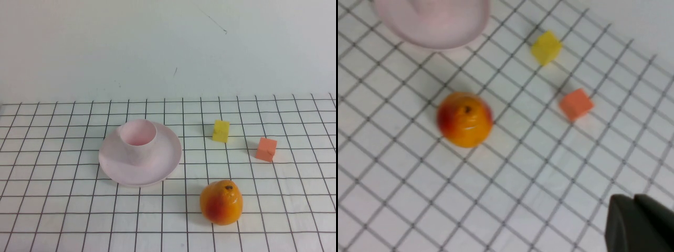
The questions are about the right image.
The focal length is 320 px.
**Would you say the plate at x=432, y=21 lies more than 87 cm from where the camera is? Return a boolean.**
false

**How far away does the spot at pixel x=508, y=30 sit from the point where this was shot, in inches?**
20.2

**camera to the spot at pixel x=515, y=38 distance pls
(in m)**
0.510

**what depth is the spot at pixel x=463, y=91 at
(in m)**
0.477

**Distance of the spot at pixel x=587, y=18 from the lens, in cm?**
53.5

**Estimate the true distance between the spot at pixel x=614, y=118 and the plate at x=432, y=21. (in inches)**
12.6

